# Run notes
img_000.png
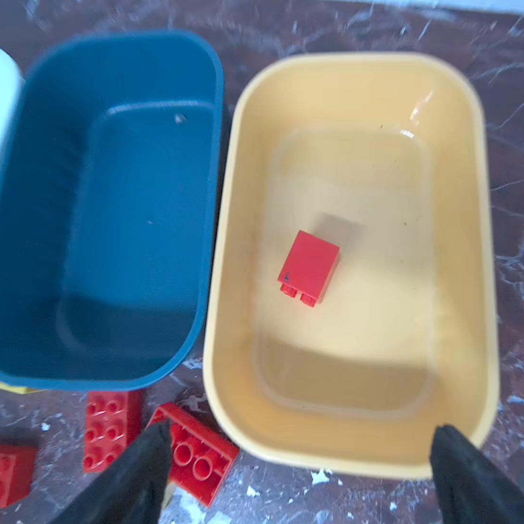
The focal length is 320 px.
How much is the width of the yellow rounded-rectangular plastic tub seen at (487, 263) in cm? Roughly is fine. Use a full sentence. The yellow rounded-rectangular plastic tub seen at (487, 263) is roughly 16 cm across.
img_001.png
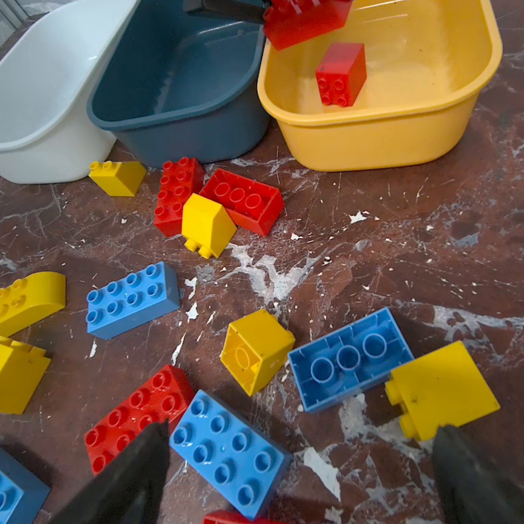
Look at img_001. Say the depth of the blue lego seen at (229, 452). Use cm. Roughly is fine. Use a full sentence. From the lens, the blue lego seen at (229, 452) is about 18 cm away.
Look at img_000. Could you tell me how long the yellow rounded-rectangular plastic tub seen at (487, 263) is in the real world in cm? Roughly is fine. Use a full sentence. In the real world, the longest dimension of the yellow rounded-rectangular plastic tub seen at (487, 263) is about 25 cm.
